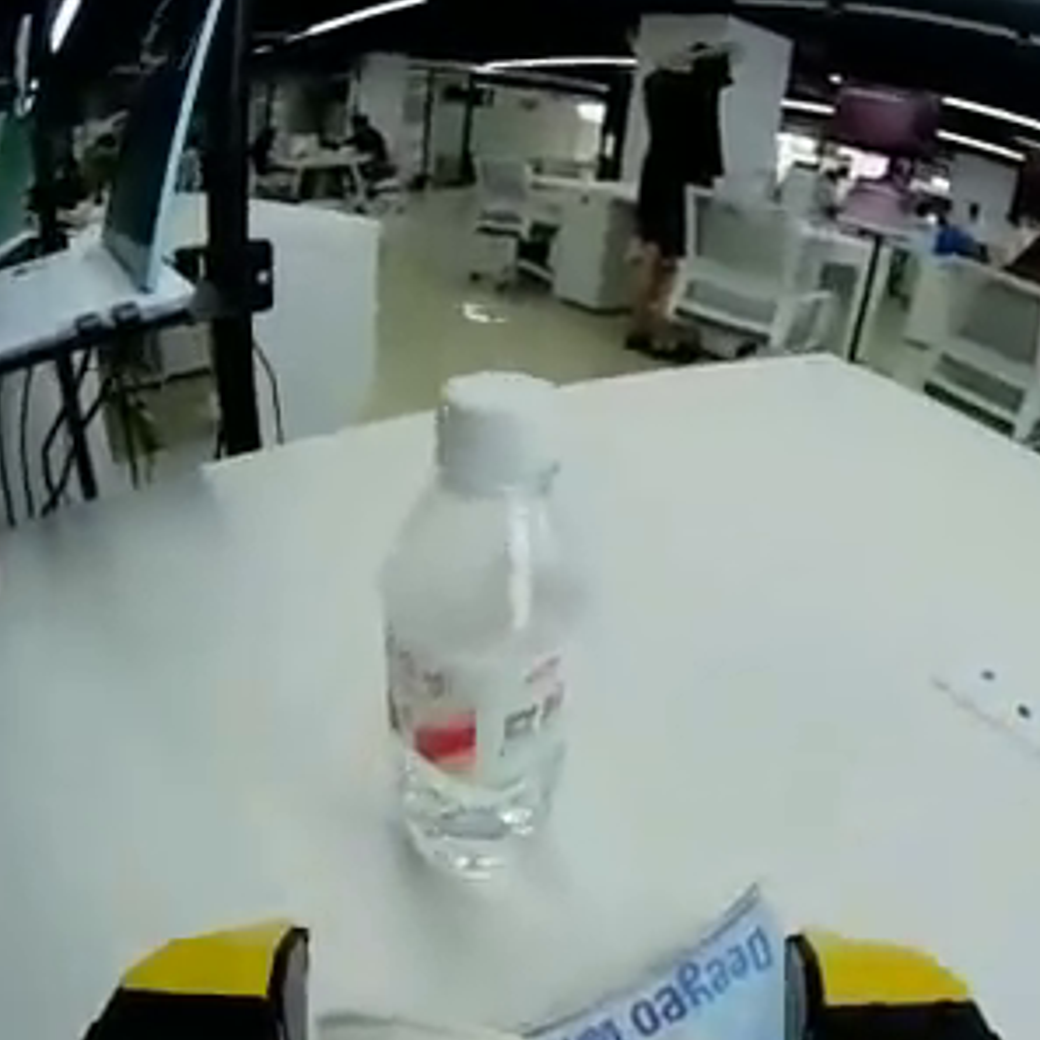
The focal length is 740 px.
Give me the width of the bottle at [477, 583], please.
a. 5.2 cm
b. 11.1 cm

a.

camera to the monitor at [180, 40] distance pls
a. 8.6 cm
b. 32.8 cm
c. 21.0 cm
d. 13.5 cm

b.

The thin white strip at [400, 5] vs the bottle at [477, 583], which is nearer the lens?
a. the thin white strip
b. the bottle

b.

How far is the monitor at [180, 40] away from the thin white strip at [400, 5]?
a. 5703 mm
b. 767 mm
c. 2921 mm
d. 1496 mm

a.

